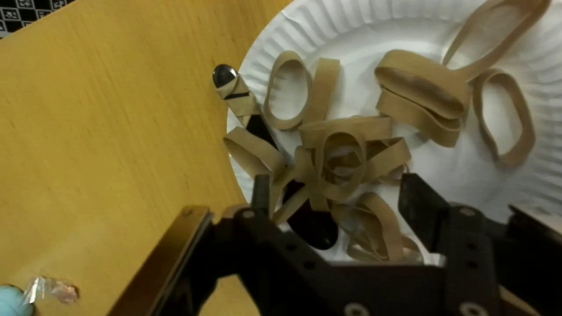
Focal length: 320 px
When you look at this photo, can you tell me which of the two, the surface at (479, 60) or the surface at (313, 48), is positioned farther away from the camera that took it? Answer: the surface at (313, 48)
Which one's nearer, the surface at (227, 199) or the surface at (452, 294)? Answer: the surface at (452, 294)
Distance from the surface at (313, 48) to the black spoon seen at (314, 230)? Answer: approx. 13.2 cm
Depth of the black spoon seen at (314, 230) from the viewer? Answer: approx. 24.6 cm
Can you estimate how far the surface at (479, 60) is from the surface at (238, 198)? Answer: approx. 19.6 cm
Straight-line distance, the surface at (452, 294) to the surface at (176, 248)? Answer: approx. 7.6 cm
